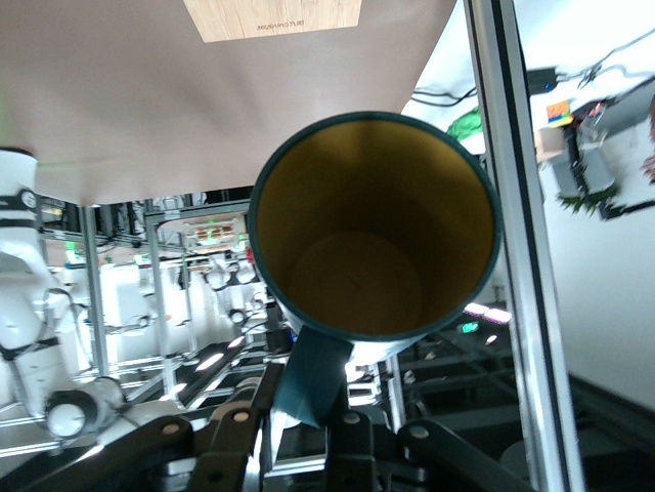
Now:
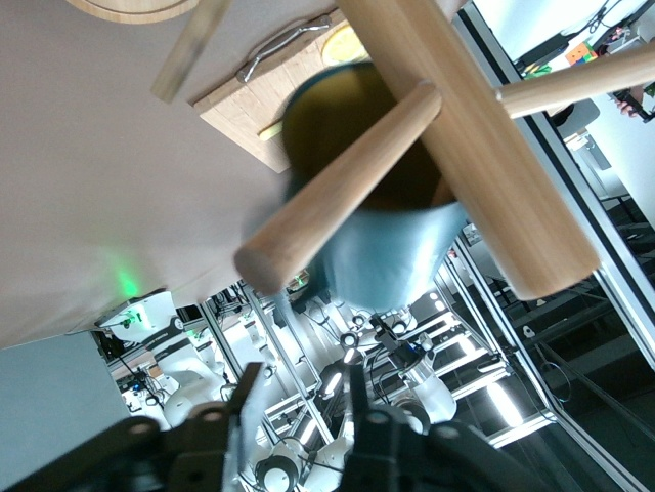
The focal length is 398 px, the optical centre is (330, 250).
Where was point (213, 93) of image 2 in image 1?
out of view
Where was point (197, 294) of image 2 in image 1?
[80, 189]
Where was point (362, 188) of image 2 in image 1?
moved
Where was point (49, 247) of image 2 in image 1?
out of view
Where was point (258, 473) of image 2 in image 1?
[50, 403]
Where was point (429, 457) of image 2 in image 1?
on the gripper
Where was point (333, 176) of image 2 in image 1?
moved
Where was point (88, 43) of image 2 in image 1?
out of view
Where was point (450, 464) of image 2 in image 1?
on the gripper
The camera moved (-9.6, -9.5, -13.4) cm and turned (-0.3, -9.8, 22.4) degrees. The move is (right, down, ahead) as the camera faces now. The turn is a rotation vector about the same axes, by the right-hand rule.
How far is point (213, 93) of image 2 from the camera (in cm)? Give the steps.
In image 1: out of view, so can't triangulate
Depth ≈ 44.6 cm
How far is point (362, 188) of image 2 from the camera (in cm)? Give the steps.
In image 1: it moved, so can't triangulate
Depth ≈ 8.3 cm
